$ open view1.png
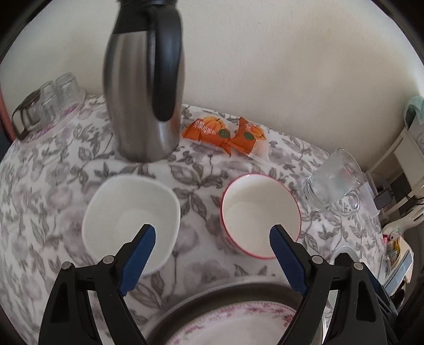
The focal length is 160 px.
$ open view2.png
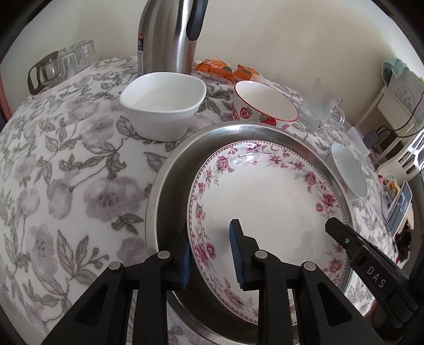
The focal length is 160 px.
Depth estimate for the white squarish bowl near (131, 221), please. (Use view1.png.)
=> 8.3 inches
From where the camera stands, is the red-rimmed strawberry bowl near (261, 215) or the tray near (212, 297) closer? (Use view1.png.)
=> the tray
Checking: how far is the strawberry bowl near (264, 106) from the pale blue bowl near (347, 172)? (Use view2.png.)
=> 8.5 inches
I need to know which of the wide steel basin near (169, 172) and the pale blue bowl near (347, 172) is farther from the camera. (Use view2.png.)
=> the pale blue bowl
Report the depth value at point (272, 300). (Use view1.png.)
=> 5.5 inches
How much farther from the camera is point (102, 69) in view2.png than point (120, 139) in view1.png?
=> 3.1 inches
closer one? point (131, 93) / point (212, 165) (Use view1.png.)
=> point (131, 93)
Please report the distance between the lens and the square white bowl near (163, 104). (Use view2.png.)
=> 9.8 inches
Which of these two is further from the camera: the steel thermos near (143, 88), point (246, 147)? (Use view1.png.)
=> point (246, 147)
